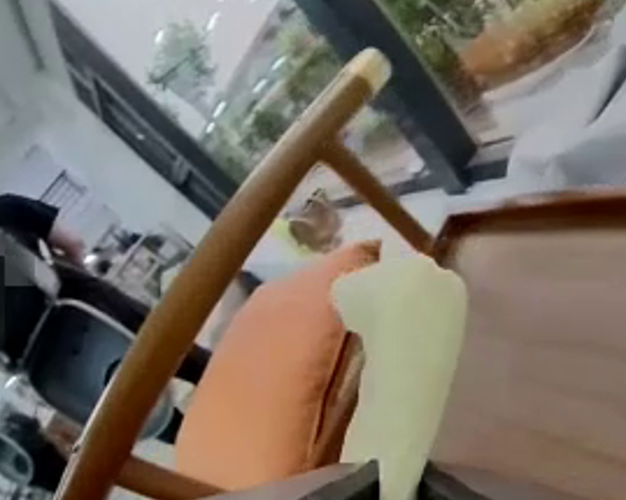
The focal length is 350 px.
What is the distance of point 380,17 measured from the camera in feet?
2.316

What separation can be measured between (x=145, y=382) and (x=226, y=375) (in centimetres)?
47.8

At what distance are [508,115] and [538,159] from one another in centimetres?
40.7

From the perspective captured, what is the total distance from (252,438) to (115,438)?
14.28 inches

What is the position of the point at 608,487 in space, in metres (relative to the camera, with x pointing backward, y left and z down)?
(-0.081, -0.104, 0.087)

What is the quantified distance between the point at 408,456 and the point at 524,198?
0.182 m

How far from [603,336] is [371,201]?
0.168 m

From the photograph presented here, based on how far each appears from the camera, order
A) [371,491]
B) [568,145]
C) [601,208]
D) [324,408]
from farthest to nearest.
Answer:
1. [324,408]
2. [568,145]
3. [601,208]
4. [371,491]

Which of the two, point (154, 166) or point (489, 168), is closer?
point (489, 168)

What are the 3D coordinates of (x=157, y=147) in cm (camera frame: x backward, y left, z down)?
(-254.3, 114.0, -74.4)

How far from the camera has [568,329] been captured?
136mm

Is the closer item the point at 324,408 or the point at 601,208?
the point at 601,208

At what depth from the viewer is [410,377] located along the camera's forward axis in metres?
0.093

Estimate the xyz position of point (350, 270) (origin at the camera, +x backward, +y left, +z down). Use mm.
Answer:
(-659, -69, 39)

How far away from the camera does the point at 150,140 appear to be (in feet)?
8.201

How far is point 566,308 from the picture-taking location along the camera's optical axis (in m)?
0.143

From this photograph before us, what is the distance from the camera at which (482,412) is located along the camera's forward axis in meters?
0.146

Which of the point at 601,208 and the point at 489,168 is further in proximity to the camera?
the point at 489,168

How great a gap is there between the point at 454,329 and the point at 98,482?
0.191 m

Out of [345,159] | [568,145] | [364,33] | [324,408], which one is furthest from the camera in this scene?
[364,33]

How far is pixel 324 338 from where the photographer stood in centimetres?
54.8

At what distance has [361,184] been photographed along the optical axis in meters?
0.238

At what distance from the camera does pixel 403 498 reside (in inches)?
3.26
